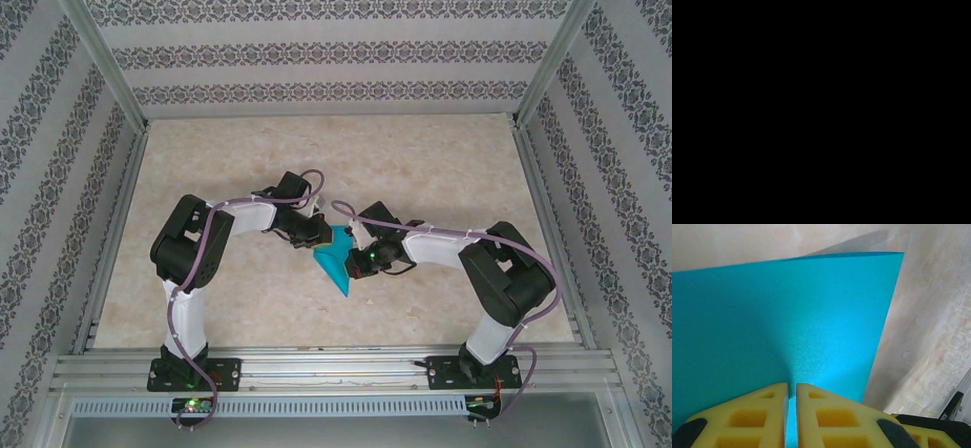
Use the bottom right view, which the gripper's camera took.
What two moves in the plane perpendicular to the gripper's axis would put the TCP in line with the sheet at (769, 317)?
Left 1 centimeter / up 4 centimeters
what is distance of the sheet at (769, 317) to the camera
About 7 centimeters
